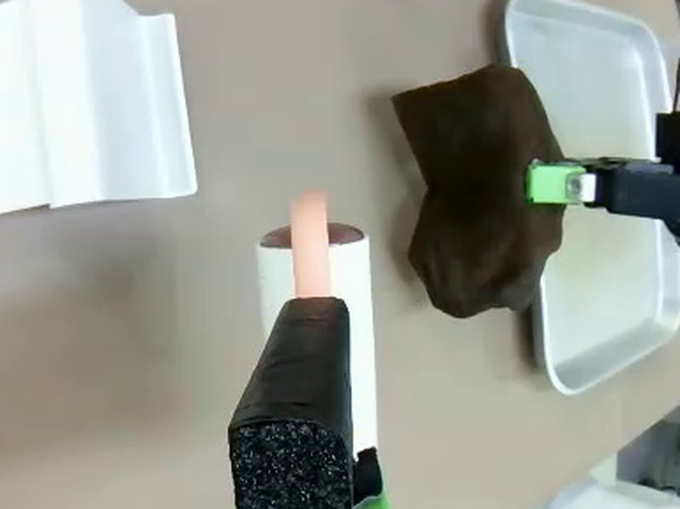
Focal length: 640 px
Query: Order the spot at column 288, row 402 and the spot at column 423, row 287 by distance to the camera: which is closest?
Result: the spot at column 288, row 402
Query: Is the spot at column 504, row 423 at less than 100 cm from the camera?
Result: yes
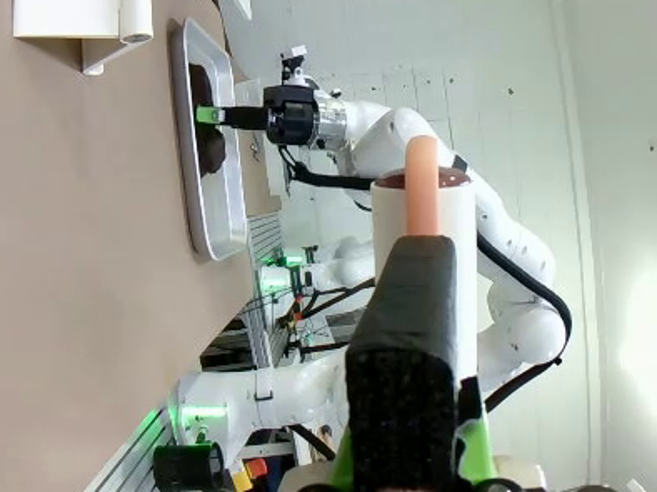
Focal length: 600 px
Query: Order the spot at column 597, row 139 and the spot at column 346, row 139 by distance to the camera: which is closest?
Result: the spot at column 346, row 139
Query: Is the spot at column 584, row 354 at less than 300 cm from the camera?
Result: no
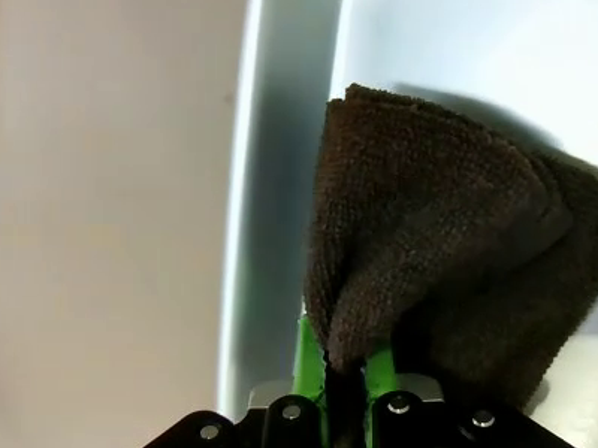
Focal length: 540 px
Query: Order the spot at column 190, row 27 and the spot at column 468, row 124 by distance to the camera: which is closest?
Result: the spot at column 468, row 124
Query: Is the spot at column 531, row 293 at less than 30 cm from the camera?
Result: yes
